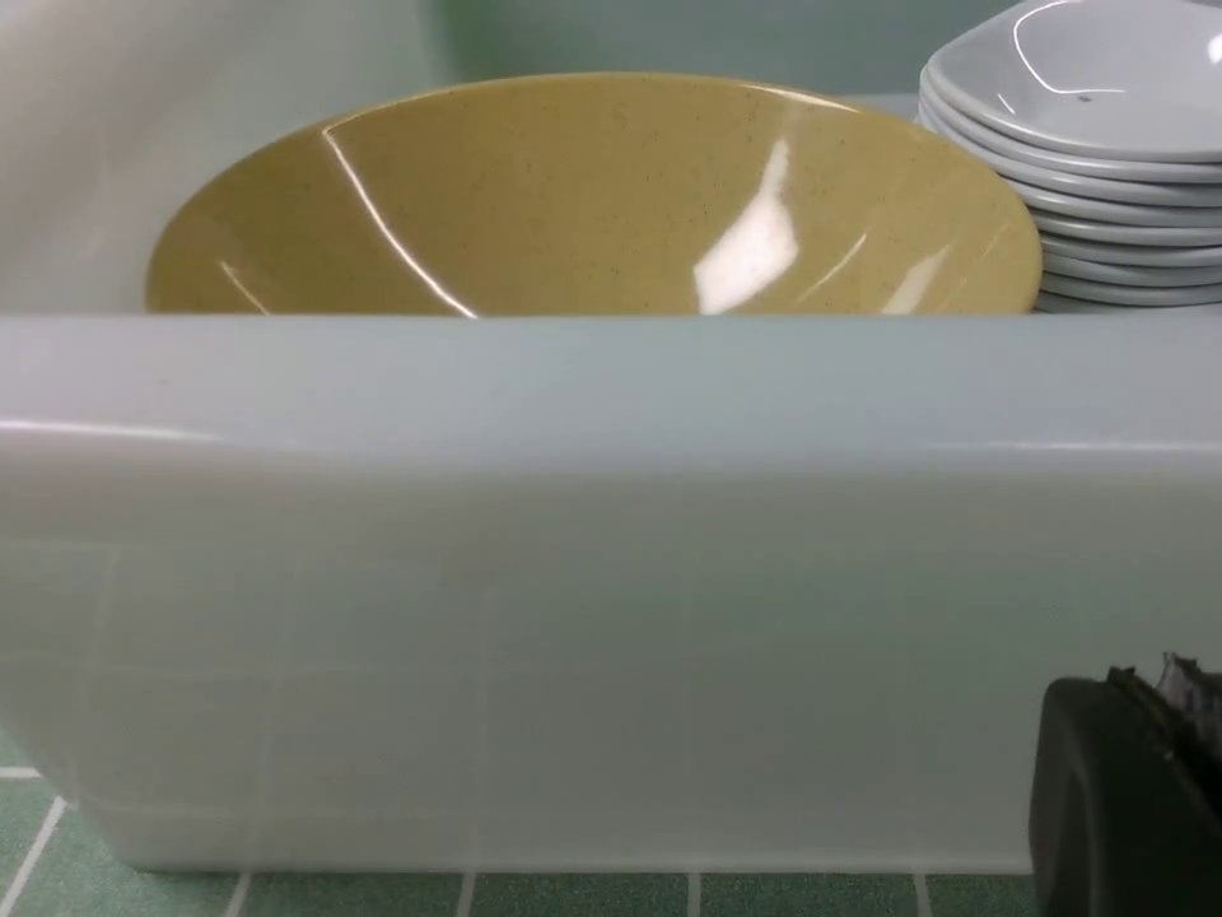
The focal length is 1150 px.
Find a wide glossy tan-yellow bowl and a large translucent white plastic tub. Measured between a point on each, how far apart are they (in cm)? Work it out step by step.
Wide glossy tan-yellow bowl: at (586, 192), depth ≈ 37.0 cm
Large translucent white plastic tub: at (620, 594), depth ≈ 15.3 cm
Offset across the image ≈ 11.0 cm
Depth offset = 37.0 - 15.3 = 21.7 cm
Straight-line distance = √(offset across the image² + depth offset²) = √(11.0² + 21.7²) = 24.3 cm
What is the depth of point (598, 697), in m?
0.18
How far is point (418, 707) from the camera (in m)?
0.19
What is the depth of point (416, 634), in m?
0.16
